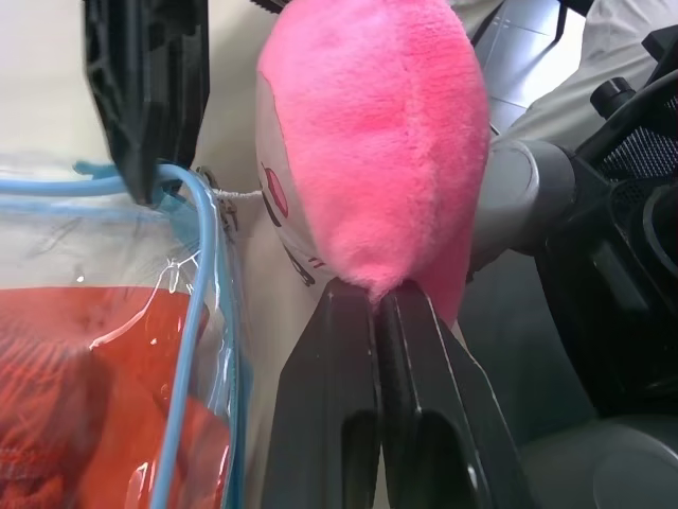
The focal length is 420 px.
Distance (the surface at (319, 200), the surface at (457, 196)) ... 2.6 cm
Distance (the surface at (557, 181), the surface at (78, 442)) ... 30.1 cm
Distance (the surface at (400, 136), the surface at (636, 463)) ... 27.5 cm
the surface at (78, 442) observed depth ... 12.9 cm
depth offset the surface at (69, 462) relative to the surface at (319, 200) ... 4.6 cm
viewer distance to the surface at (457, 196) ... 7.9 cm
